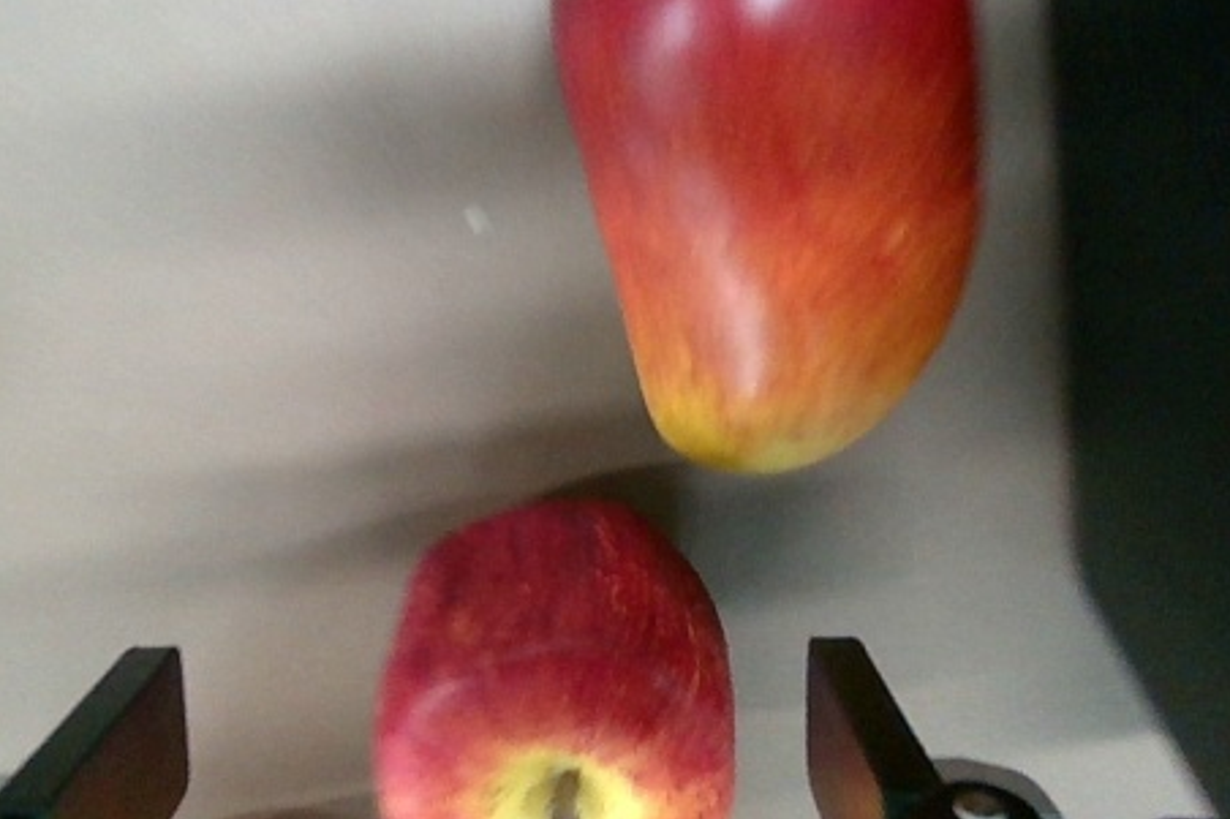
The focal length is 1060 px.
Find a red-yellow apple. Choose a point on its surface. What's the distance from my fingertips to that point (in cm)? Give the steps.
Where the fingertips would meet: at (502, 666), depth ≈ 16.4 cm
Red-yellow apple: at (556, 725), depth ≈ 16.9 cm
Forward = object depth - fingertip depth = 16.9 - 16.4 = 0.5 cm
Right of the fingertips ≈ 0.8 cm
Down from the fingertips ≈ 1.2 cm
Straight-line distance = sqrt(forward^2 + right^2 + down^2) = sqrt(0.5^2 + 0.8^2 + 1.2^2) = 1.5 cm
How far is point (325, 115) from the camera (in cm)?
19.7
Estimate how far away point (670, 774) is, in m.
0.172
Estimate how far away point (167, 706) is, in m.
0.145
